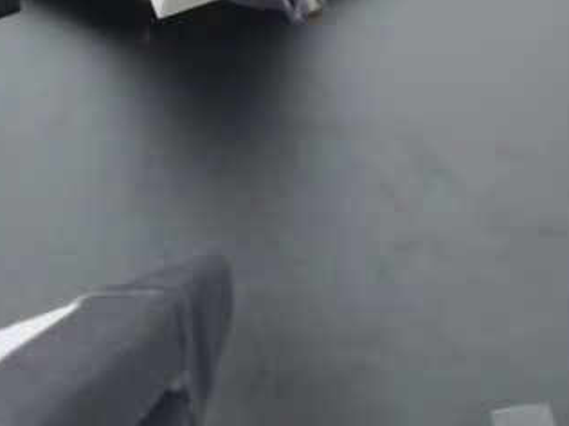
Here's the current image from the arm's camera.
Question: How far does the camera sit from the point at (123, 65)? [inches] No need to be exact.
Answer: around 20 in

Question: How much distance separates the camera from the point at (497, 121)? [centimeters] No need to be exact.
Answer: around 46 cm

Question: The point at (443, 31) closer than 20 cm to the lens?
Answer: no

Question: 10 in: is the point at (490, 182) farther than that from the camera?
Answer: yes

